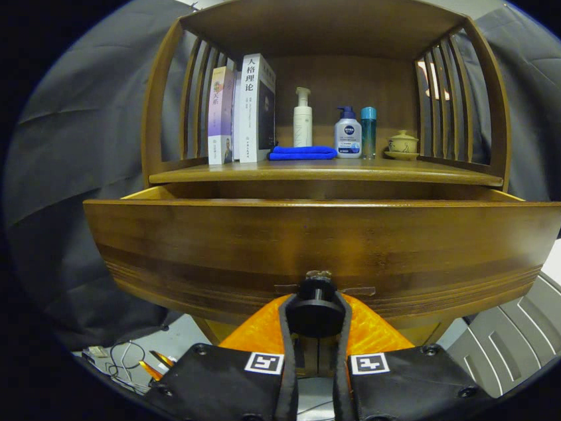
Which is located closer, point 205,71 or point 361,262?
point 361,262

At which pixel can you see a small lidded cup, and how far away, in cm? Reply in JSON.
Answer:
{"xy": [402, 143], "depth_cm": 42.4}

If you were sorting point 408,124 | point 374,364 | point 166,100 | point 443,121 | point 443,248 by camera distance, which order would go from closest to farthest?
point 374,364
point 443,248
point 443,121
point 408,124
point 166,100

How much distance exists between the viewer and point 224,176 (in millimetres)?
271

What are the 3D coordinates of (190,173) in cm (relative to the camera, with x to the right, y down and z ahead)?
(-12.9, -5.8, 28.8)

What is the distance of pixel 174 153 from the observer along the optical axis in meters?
0.799

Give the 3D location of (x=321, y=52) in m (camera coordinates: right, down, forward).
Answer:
(0.086, -0.514, 0.451)

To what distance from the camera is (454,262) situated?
0.403 ft

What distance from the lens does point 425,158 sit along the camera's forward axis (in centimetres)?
44.8

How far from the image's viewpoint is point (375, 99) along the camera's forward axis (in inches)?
18.86

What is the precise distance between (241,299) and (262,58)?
1.566ft

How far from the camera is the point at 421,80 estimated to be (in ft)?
1.306

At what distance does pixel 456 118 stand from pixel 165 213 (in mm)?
496

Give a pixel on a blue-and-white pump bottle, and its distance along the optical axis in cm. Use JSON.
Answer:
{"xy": [348, 133], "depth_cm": 43.2}

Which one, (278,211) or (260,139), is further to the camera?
(260,139)

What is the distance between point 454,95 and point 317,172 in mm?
366

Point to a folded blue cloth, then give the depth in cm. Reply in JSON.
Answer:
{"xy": [303, 153], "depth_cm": 41.5}

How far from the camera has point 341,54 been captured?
449 mm

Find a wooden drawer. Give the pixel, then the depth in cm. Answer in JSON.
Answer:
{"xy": [322, 242], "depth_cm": 14.1}

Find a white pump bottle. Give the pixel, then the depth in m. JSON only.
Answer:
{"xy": [303, 119], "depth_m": 0.446}

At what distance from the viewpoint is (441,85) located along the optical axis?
0.303 metres

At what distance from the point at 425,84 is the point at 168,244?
677mm

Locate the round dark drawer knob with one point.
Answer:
[316, 301]
